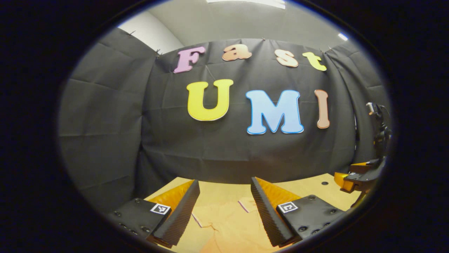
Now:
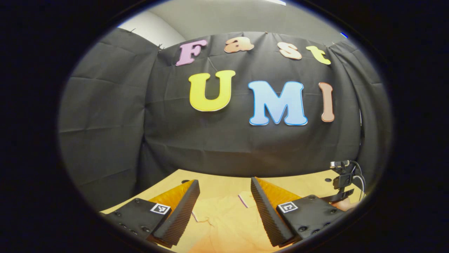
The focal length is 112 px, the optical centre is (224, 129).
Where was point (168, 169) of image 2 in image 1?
[166, 177]
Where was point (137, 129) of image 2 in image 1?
[135, 137]
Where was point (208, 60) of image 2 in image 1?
[206, 68]
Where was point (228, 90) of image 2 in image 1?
[226, 100]
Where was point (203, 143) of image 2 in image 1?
[202, 152]
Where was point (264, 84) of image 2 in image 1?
[261, 94]
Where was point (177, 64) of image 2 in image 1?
[175, 71]
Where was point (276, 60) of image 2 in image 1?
[274, 68]
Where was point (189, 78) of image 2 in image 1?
[187, 87]
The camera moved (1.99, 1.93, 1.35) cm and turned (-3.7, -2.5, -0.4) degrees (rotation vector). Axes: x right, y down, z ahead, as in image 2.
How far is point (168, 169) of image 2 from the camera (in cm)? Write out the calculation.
Same point in image 1: (166, 177)
Lens distortion: too large to triangulate
Depth ~ 80.6 cm
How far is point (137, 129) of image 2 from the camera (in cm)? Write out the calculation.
Same point in image 1: (135, 137)
Lens distortion: too large to triangulate
Depth ~ 80.9 cm
